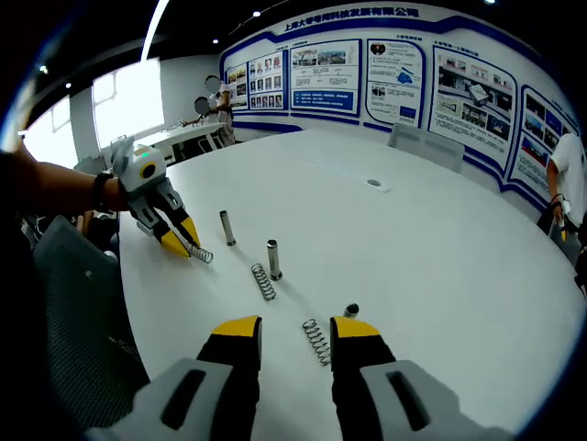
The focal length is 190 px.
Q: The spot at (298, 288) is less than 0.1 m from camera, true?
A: no
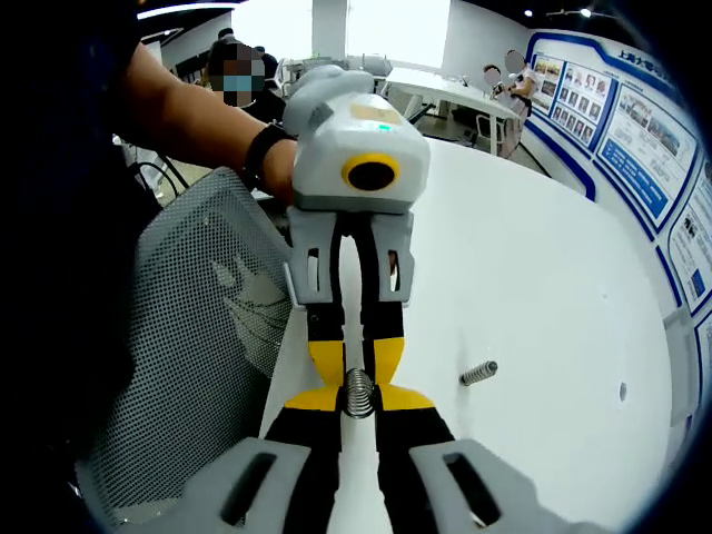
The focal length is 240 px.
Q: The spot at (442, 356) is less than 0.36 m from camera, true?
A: yes
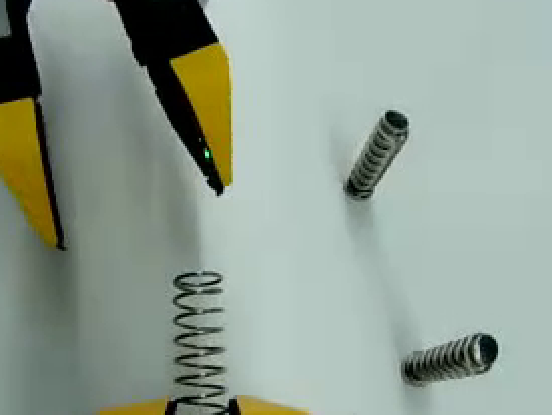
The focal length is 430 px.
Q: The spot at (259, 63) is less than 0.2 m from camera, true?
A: no
